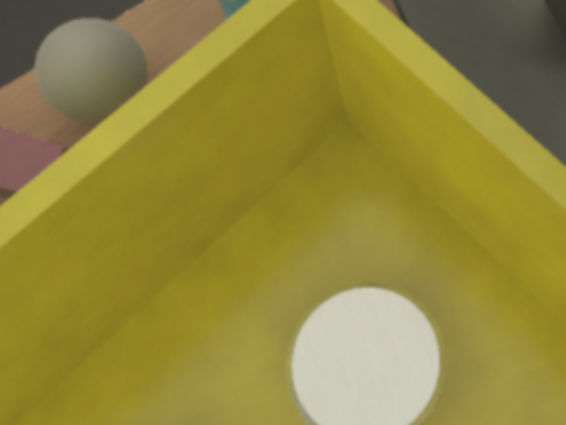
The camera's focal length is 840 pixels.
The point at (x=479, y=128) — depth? 13.3 in
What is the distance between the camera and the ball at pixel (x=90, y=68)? 19.7 in
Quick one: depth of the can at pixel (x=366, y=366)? 17.8 in
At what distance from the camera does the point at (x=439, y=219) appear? 19.7 in
